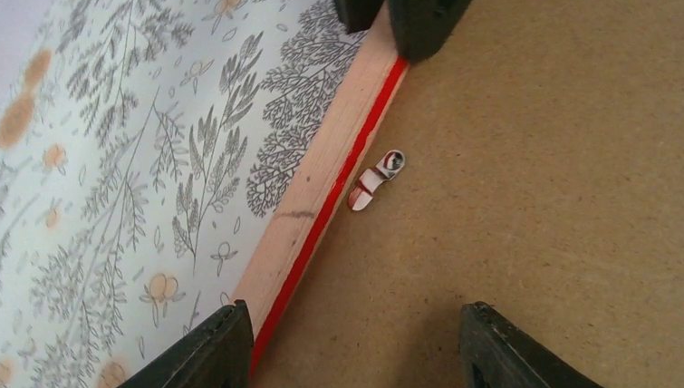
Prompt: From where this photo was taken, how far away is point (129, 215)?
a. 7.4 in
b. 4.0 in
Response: a.

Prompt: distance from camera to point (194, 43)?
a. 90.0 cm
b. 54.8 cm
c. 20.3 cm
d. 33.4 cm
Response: c.

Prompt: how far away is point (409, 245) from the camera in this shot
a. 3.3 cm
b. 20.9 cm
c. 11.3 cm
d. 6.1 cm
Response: c.

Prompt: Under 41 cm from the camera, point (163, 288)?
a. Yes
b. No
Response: a.

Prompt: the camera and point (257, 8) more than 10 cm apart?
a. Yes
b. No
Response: a.

